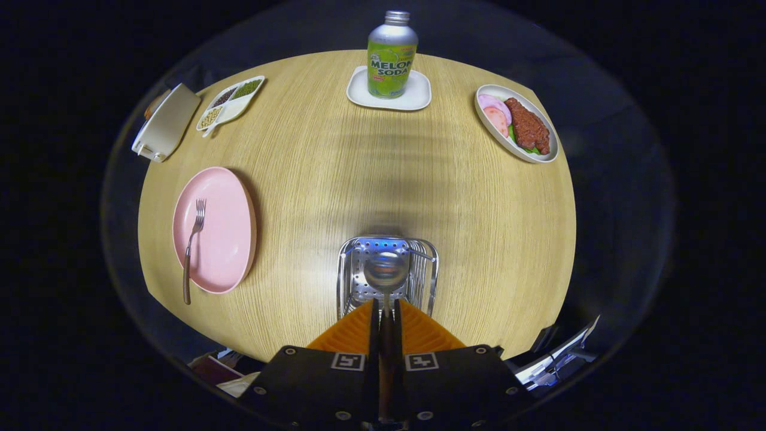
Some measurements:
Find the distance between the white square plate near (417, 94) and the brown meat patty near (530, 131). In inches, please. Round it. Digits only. 8
